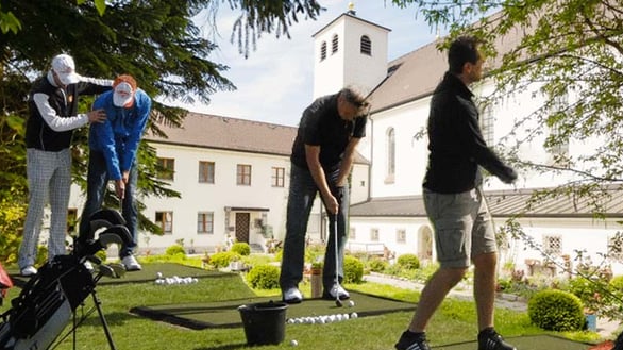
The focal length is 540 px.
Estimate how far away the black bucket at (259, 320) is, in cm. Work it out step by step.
Edges: (237, 309), (287, 309)
Physical size ≈ 24.2 cm
Size in the image = 287 − 237 = 50 px
Distance = focal length × physical size / size in the image = 540 × 24.2 / 50 = 261.4 cm
